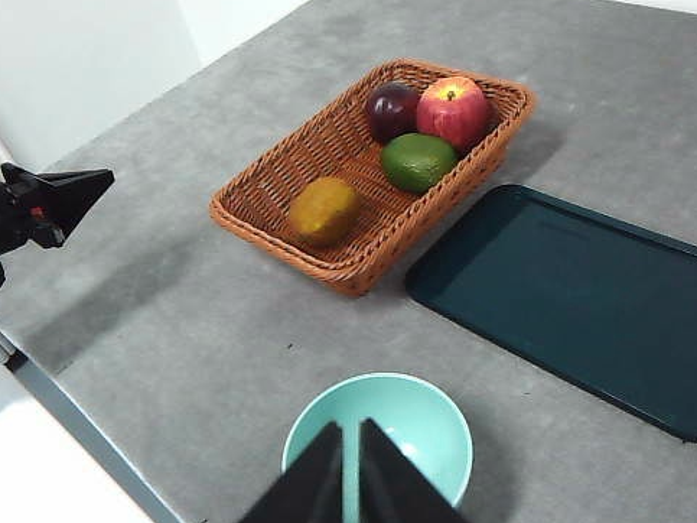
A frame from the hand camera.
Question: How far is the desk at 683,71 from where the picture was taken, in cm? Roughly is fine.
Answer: I'd say 70 cm.

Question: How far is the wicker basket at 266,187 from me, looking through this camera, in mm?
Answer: Looks like 642 mm.

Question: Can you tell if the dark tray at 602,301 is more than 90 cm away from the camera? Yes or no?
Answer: No.

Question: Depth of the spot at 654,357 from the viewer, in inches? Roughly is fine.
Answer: It's roughly 18 in from the lens.

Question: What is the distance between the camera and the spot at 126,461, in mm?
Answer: It's 501 mm away.

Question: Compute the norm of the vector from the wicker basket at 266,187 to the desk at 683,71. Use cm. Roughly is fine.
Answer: About 46 cm.

